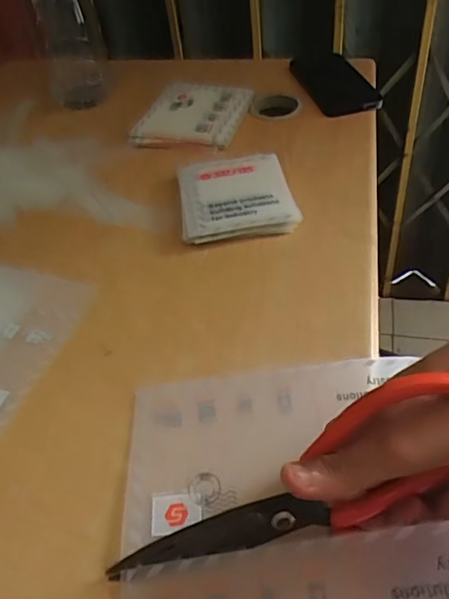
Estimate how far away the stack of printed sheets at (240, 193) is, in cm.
48.8
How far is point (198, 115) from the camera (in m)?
0.596
